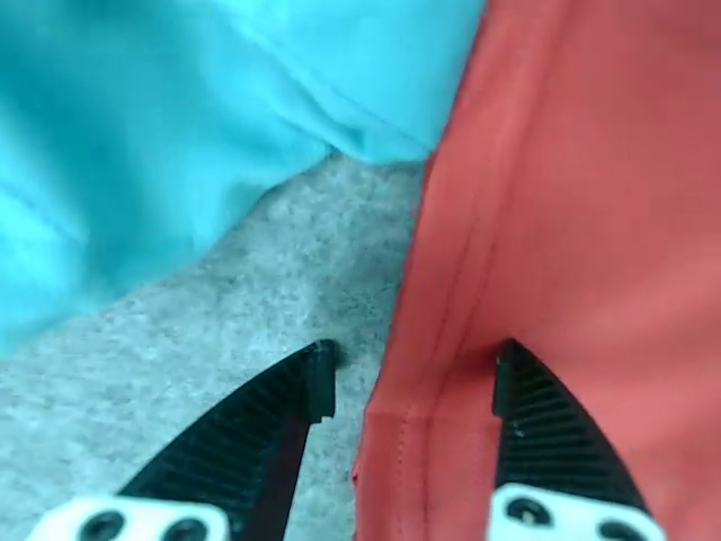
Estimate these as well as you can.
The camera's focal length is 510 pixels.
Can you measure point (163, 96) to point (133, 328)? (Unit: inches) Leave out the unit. 2.4
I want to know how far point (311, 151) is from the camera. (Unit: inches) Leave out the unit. 3.7
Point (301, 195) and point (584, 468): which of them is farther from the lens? point (301, 195)
